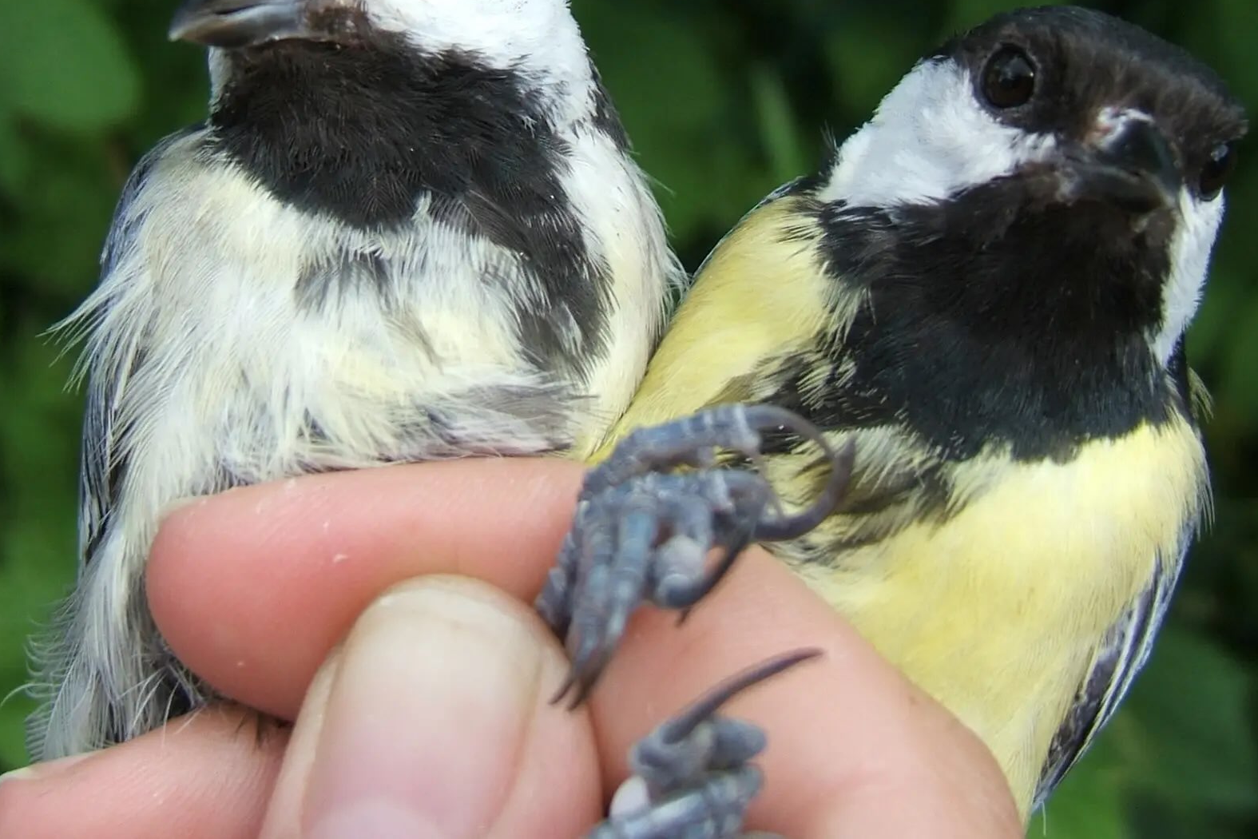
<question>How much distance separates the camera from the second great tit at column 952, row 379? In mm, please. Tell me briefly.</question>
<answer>It's about 158 mm away.</answer>
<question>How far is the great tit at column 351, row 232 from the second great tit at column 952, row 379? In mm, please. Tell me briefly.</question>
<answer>About 43 mm, straight-line.</answer>
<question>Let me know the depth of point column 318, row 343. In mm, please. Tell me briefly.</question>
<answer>Depth: 157 mm.</answer>
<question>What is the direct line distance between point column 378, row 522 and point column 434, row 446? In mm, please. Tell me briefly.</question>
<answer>Approximately 7 mm.</answer>
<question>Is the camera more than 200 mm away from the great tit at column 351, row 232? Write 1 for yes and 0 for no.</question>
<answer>0</answer>
